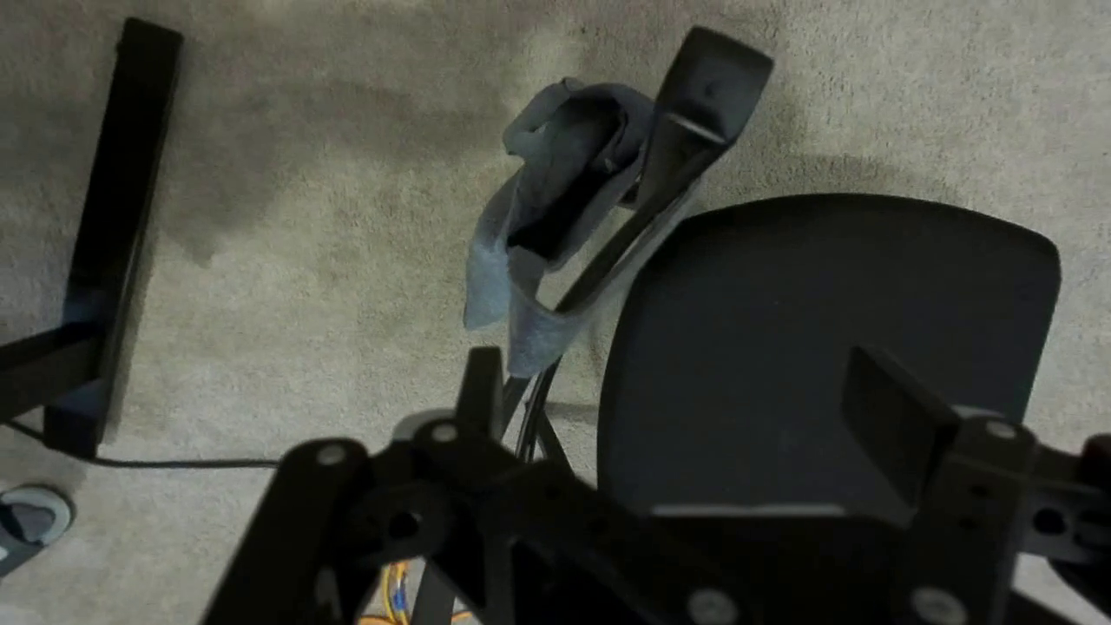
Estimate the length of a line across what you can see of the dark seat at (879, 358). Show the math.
Physical span ≈ 42.6 cm
Edge pixels: (612, 347), (1036, 365)
Span in the image = sqrt((1036 - 612)^2 + (365 - 347)^2) = 424 px
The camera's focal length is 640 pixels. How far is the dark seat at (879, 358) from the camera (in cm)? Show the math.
Distance from the camera = focal length * physical span / span in the image = 640 * 42.6 / 424 = 64.3 cm
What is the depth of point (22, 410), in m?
0.823
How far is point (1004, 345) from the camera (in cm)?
63.8
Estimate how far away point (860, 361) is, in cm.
15.5
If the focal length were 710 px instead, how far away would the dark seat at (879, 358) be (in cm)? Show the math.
Distance from the camera = focal length * physical span / span in the image = 710 * 42.6 / 424 = 71.3 cm
